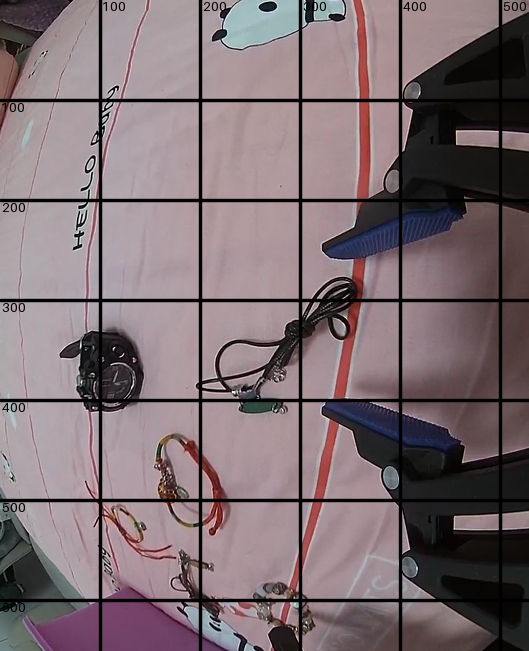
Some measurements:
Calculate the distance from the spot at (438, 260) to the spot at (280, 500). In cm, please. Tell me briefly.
Estimated: 15.8 cm.
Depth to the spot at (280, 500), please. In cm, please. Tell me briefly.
The depth is 17.1 cm.
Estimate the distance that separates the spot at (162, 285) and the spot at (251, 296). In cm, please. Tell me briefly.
~7.4 cm
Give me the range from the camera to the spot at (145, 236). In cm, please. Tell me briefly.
I'd say 21.6 cm.
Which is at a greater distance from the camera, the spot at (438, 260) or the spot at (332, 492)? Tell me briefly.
The spot at (332, 492) is further.
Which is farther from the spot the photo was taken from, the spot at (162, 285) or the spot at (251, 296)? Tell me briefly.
I'd go with the spot at (162, 285).
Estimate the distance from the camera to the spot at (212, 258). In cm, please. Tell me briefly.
About 18.4 cm.
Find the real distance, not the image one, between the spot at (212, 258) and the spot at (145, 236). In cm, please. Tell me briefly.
It comes to 7.0 cm.
